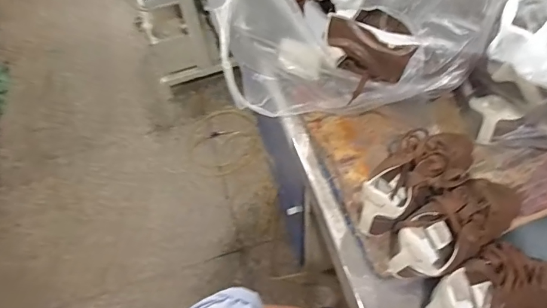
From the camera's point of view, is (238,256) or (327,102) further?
(238,256)

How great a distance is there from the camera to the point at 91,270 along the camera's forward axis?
53.65 inches

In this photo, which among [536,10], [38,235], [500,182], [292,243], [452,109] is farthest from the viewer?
[38,235]

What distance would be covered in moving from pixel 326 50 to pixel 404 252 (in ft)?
1.170

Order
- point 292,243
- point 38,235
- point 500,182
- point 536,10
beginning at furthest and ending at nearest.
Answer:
point 38,235 > point 292,243 > point 500,182 > point 536,10

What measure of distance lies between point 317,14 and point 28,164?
126.6 cm

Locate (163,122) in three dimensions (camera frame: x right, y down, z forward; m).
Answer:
(-0.439, -0.125, 1.706)

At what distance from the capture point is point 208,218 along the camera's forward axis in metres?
1.425

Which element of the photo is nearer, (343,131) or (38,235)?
(343,131)

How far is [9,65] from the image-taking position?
1846 mm

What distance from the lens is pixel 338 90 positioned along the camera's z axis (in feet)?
2.413

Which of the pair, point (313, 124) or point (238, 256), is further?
point (238, 256)

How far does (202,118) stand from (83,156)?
461 mm

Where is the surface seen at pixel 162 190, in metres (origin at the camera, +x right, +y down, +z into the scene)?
(-0.400, 0.136, 1.523)

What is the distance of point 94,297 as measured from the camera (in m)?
1.316

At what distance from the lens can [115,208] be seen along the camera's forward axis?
4.863 feet

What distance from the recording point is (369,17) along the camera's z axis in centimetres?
75.4

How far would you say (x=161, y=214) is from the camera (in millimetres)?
1465

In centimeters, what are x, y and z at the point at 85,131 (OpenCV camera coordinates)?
(-72.0, -8.4, 165.3)

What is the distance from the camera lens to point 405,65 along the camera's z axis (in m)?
0.649

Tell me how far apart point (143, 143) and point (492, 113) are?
130.6cm

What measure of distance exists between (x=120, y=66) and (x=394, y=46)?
1660mm

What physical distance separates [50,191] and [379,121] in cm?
126.5
